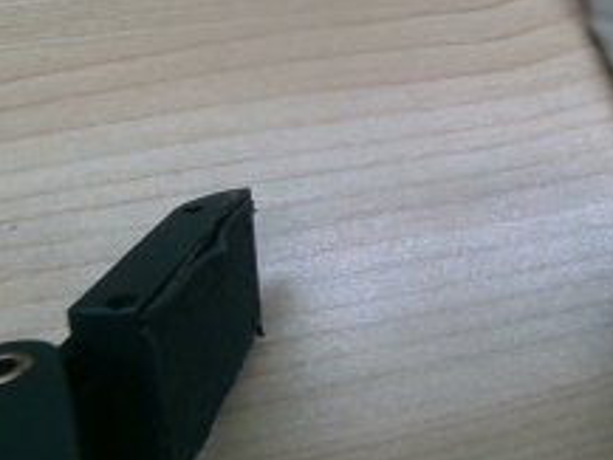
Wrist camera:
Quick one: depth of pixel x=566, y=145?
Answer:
14.0 cm, roughly.
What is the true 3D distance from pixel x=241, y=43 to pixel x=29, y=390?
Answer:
About 11.3 cm apart.
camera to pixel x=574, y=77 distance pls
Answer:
Roughly 14.8 cm.
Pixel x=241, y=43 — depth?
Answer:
15.8 cm.
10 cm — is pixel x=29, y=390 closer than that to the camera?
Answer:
Yep
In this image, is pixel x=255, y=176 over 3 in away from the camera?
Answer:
Yep
